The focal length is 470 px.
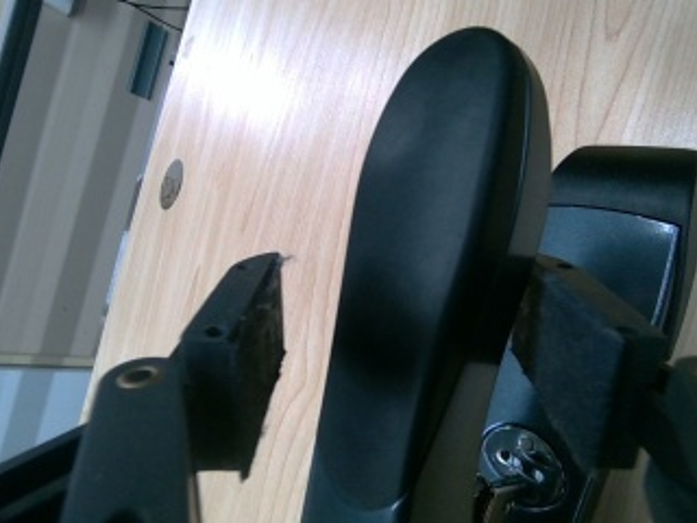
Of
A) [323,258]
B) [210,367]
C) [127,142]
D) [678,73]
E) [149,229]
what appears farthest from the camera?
[127,142]

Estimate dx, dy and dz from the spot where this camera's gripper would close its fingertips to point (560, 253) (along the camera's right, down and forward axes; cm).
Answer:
(5.8, -0.9, 4.0)

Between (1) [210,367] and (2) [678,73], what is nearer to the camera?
(1) [210,367]

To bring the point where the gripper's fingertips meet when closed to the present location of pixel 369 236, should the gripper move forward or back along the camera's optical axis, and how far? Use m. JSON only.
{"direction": "back", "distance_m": 0.017}

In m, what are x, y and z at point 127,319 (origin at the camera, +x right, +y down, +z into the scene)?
(-0.215, 0.056, 0.458)

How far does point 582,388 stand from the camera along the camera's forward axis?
0.246ft

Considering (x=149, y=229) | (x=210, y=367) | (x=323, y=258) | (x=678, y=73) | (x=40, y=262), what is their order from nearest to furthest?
(x=210, y=367)
(x=678, y=73)
(x=323, y=258)
(x=149, y=229)
(x=40, y=262)

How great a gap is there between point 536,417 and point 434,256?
92 millimetres

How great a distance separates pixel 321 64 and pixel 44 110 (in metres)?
1.23

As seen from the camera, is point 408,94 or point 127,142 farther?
point 127,142

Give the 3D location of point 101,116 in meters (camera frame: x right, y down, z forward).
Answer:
(-0.693, -0.406, 1.314)

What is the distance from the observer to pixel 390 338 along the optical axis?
0.292 feet

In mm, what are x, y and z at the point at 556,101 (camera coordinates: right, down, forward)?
(80, -61, 179)

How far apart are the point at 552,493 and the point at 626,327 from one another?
3.76 inches

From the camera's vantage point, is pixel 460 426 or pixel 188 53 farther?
pixel 188 53

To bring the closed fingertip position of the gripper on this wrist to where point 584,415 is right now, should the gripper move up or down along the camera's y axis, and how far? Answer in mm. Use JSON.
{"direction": "down", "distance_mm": 18}

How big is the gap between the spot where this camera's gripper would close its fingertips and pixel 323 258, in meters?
0.15

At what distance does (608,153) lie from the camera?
15.4cm

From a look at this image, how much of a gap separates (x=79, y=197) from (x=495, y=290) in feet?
4.82

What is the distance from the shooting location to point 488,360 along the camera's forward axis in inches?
3.06

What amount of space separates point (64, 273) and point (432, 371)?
1.46 metres

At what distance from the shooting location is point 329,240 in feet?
0.86

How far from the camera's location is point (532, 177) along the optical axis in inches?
3.37

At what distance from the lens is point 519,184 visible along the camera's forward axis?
0.08 m

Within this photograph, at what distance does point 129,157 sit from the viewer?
138.8 cm

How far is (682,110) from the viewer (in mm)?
148

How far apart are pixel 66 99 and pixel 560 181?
55.96 inches
